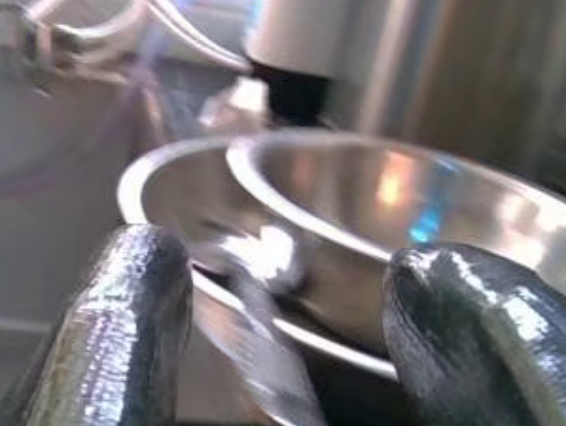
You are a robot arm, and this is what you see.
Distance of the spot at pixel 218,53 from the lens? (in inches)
The depth is 21.7 in.
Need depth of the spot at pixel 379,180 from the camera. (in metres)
The camera is 0.276 m from the spot at pixel 379,180.
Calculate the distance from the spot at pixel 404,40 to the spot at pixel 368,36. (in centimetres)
Somewhere around 3.3 cm.
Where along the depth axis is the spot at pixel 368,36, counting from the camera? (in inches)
Estimated at 17.0 in.
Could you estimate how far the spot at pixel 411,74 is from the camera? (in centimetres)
The depth is 40.7 cm.
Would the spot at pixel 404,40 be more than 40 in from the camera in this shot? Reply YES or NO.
NO
